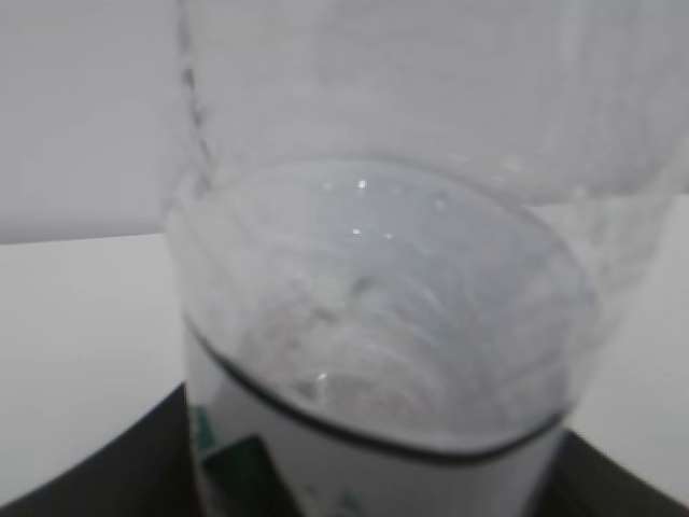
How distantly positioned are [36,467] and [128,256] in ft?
0.449

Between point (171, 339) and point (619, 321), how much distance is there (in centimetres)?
22.7

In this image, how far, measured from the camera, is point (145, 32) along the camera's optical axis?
0.277 meters

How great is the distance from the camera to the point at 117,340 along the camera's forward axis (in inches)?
9.68

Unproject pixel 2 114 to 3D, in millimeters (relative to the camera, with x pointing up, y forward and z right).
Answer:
(67, 285, -182)

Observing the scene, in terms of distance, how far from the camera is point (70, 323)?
254 mm

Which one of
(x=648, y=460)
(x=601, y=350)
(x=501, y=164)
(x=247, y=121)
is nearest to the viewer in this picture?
(x=648, y=460)

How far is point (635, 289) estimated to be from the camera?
303 millimetres

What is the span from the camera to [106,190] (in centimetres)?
31.7

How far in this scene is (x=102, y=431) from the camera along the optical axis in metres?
0.203

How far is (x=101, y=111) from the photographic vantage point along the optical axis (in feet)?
0.962

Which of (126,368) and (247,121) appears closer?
(126,368)

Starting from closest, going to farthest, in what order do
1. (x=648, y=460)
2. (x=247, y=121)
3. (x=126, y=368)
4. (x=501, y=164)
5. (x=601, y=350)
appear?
(x=648, y=460)
(x=126, y=368)
(x=601, y=350)
(x=247, y=121)
(x=501, y=164)

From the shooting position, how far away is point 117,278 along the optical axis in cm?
28.7

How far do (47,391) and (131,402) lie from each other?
0.036 metres

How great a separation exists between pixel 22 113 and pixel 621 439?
1.074 ft

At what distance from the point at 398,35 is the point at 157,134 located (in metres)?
0.148

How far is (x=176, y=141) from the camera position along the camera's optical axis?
308 millimetres

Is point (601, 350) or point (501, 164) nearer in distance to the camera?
point (601, 350)

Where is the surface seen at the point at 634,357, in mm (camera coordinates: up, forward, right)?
(-55, 255, 138)

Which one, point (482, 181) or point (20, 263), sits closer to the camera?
point (20, 263)

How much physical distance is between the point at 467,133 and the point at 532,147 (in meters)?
0.049

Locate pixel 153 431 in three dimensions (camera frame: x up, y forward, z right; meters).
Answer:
(-0.030, 0.084, -0.030)
